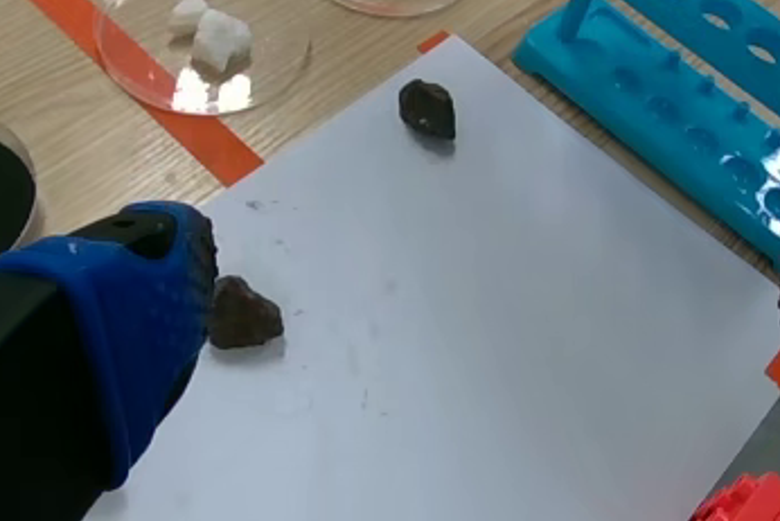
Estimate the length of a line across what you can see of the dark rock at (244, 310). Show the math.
True size ≈ 2.4 cm
Opposite edges: (244, 280), (244, 348)
Apparent size = 348 − 280 = 68 px
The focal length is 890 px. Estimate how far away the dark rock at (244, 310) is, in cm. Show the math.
Distance from the camera = focal length × true size / apparent size = 890 × 2.4 / 68 = 31.4 cm
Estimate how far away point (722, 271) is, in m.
0.37
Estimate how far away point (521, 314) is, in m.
0.34
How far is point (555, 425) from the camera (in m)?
0.32
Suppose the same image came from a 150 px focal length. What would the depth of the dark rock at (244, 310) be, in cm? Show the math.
Distance from the camera = focal length × true size / apparent size = 150 × 2.4 / 68 = 5.3 cm
